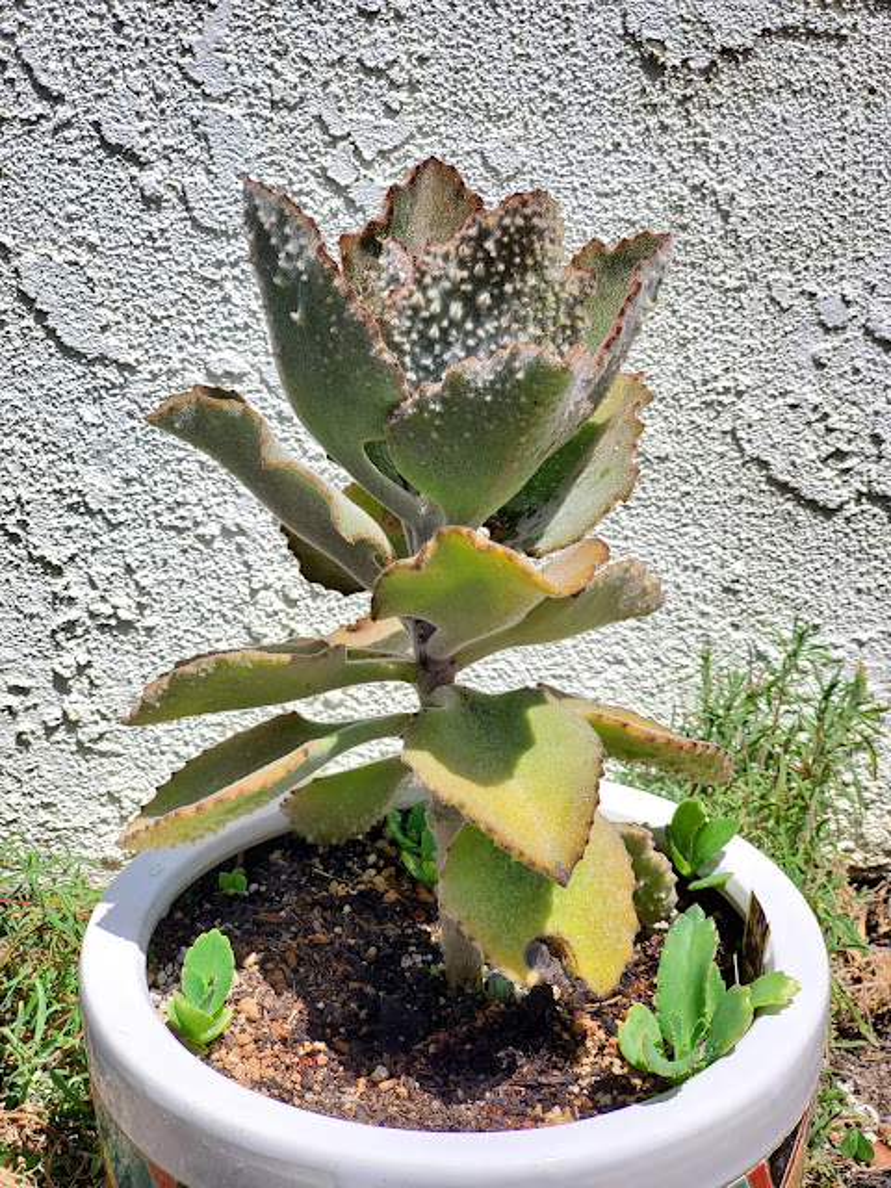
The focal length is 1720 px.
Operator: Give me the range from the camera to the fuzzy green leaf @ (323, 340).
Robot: 59.0 cm
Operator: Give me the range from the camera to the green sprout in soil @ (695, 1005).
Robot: 61.7 cm
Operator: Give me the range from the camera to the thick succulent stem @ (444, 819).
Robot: 66.2 cm
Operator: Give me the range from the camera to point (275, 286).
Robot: 59.9 cm
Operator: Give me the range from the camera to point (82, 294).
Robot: 91.5 cm
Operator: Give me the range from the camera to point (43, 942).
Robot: 94.1 cm
